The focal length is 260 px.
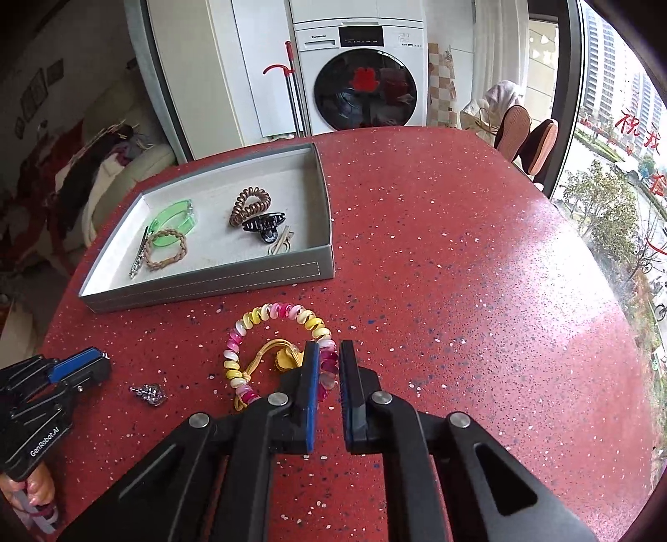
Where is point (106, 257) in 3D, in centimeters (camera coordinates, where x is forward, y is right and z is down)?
(23.9, -28.3, -3.6)

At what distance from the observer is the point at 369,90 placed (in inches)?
36.90

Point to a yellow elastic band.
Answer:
[267, 355]

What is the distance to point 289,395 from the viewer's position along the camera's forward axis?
79mm

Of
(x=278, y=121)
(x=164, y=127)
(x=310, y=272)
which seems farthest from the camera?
(x=278, y=121)

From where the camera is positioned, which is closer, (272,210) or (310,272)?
(310,272)

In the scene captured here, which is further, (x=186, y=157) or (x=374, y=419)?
(x=186, y=157)

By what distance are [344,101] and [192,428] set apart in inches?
51.57

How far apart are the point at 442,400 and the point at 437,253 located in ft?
0.411

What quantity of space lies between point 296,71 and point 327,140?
0.736m

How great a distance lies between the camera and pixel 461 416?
0.061 m

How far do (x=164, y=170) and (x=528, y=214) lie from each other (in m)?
1.230

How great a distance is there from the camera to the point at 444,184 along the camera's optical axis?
0.276 meters

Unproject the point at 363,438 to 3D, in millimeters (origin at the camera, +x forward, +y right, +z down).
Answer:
(62, 10, 43)

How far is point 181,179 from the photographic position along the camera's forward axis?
0.315 metres

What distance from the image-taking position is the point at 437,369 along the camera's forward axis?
14.9 cm

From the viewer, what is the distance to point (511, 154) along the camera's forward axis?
62.3 cm

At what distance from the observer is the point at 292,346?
6.34 inches
